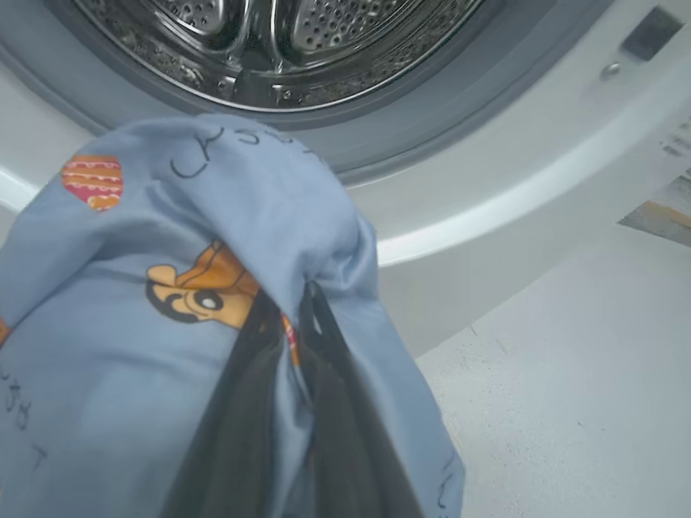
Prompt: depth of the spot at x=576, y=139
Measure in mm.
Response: 177 mm

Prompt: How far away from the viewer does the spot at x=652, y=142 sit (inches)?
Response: 6.6 in

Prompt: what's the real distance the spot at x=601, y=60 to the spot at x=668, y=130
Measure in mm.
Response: 47 mm

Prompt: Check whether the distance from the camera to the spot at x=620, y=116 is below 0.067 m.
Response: no

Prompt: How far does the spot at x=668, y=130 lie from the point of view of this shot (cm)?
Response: 16.4 cm

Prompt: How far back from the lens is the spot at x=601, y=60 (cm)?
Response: 14.9 cm

